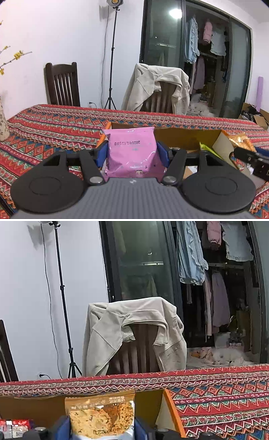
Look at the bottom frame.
**Estimate how far from the lens the crisps near column 100, row 421 is. Report lengths in mm. A rough figure will do. Reply in plain English.**
119 mm.

**The spot at column 198, row 341 — depth (mm)? A rough figure will do. Reply in plain English.**
It's about 3290 mm away.

**Find the distance between the spot at column 12, row 272 and the camera. Report lengths in mm. A rough figure will do. Reply in plain English.**
Looks like 1196 mm.

